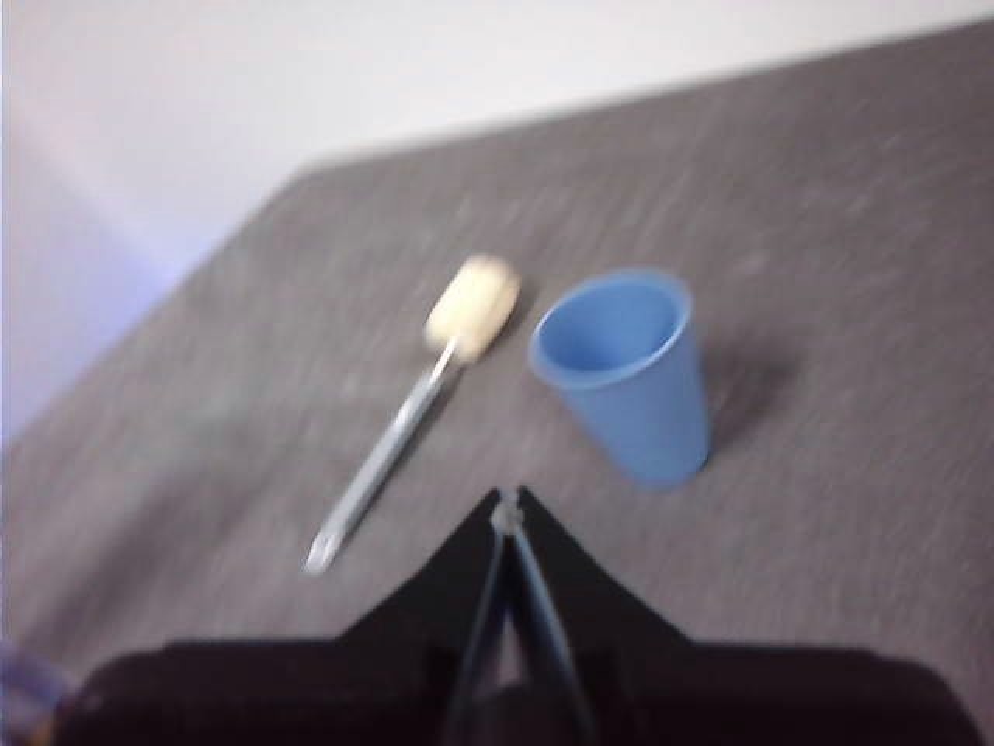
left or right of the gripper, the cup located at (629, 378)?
The cup located at (629, 378)? right.
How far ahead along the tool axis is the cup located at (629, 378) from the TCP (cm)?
About 18.6 centimeters, forward only.
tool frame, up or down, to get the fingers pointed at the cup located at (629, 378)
The gripper should go down.
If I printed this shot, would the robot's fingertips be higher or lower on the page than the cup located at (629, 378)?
The robot's fingertips are lower in the shot.
